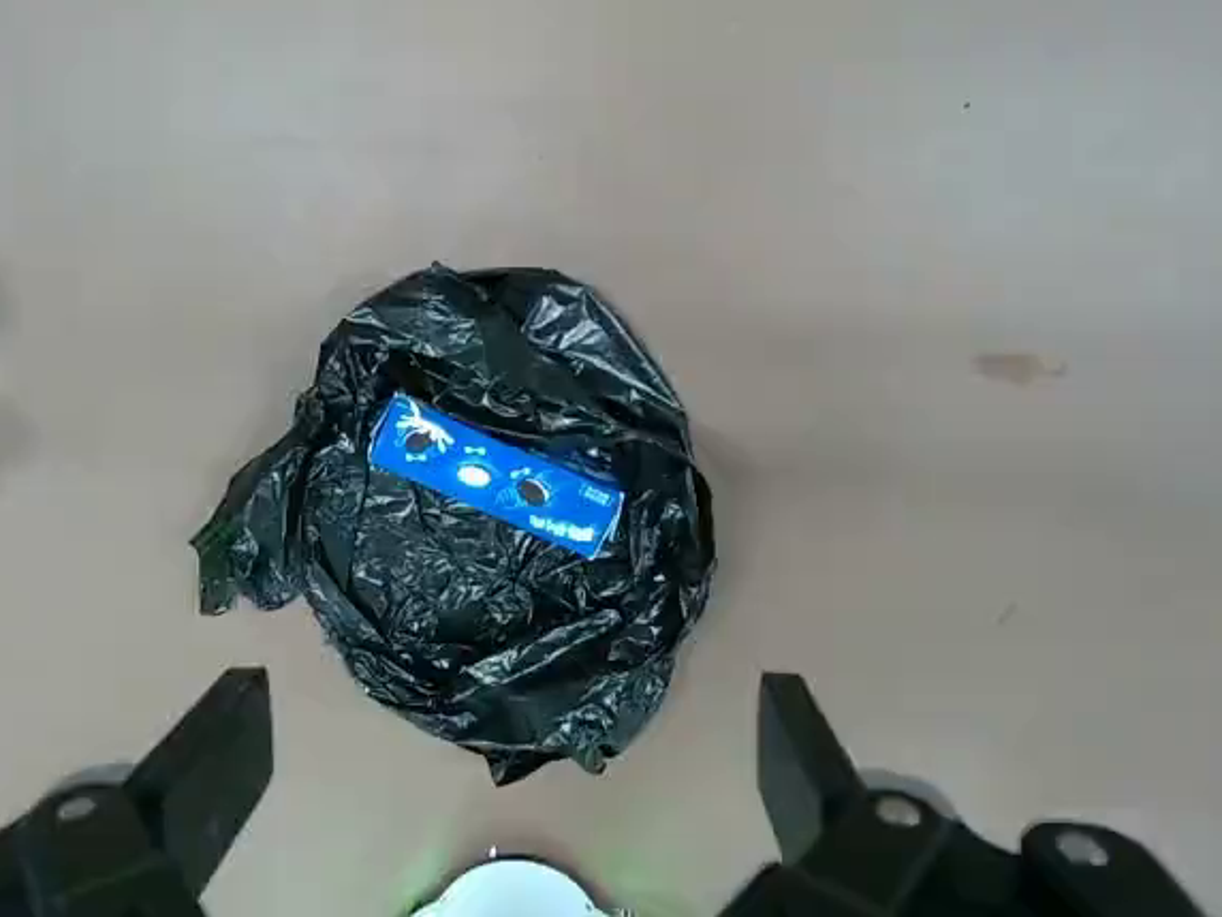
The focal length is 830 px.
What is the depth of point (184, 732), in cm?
11.7
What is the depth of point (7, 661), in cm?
68.9
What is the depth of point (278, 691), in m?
0.692
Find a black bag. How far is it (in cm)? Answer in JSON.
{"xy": [513, 648], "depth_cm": 65.5}
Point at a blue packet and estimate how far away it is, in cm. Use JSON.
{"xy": [571, 509], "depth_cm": 58.5}
